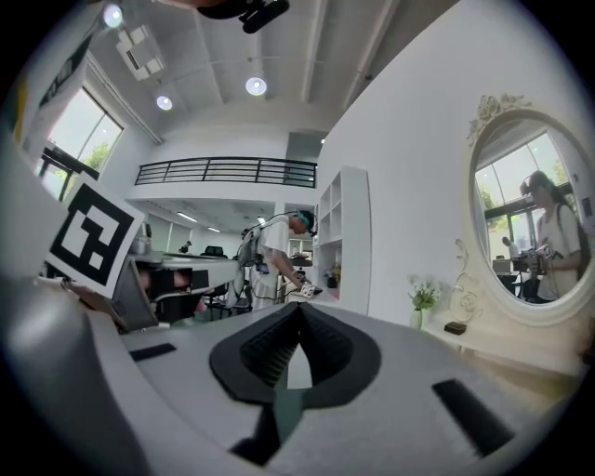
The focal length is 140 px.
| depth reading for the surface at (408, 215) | 672 mm |
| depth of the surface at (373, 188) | 1055 mm |
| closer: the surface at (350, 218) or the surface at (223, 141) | The surface at (350, 218) |
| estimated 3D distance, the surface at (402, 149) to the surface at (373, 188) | 398 mm |
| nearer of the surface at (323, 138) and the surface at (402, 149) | The surface at (402, 149) |
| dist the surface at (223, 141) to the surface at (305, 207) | 3282 mm |
